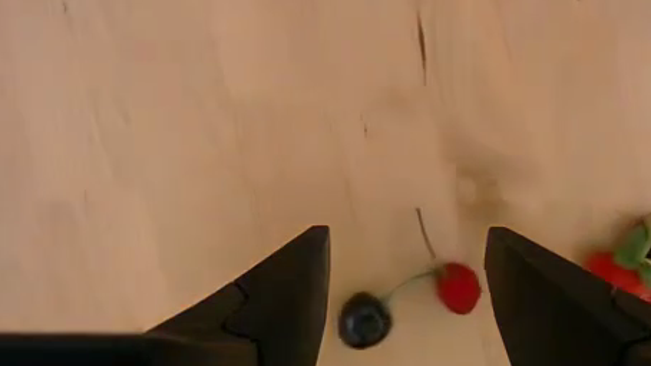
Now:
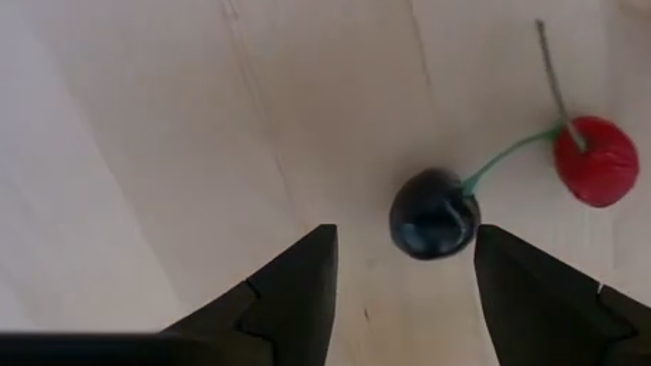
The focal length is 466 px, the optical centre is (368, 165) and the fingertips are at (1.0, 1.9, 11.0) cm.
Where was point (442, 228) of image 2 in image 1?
[369, 325]
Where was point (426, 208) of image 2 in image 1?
[360, 314]
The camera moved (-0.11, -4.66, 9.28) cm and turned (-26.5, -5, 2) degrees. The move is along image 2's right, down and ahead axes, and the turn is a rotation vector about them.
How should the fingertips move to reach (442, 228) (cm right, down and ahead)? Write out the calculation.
Match in image 1: (369, 325)
Lens distortion: small
Without the rotation = (369, 325) rotated by (26.5, 5, -2) degrees = (411, 102)
Disparity in y = 102 - 228 = -126 px
Pixels from centre = 102 - 165 = -63 px
Depth = (focal length * move down - pixels from centre * move ahead) / disparity = (466 * (-4.66) - (-63) * 9.28) / (-126) = (-2171.56 - (-584.64)) / (-126) = -1586.92 / (-126) = 12.6 cm
Right of the camera = (x - centre x) * depth / focal length = (442 - 368) * 12.6 / 466 = 2.0 cm
Down from the camera = (y - centre y) * depth / focal length = (228 - 165) * 12.6 / 466 = 1.7 cm
Offset = (right, down, depth) - fingertips = (2.0, 1.7, 12.6) - (1.0, 1.9, 11.0) = (1.0, -0.2, 1.6) cm
Between the fingers? no
